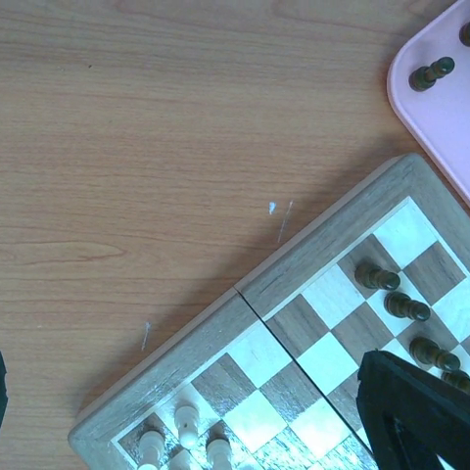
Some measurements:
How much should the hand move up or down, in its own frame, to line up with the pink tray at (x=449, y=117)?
Up by 1.4 inches.
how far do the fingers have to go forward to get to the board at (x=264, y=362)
About 4.4 inches.
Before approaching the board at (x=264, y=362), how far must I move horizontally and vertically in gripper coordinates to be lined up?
Right by 2.0 inches, down by 3.9 inches.
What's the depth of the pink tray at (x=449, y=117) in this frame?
About 10.2 inches.
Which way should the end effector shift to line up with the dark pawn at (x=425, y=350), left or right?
Right.
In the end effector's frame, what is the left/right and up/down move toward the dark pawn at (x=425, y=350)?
Right by 5.9 inches, down by 3.6 inches.
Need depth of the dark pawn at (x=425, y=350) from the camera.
About 9.2 inches.
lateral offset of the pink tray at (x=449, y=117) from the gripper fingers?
Right by 7.2 inches.
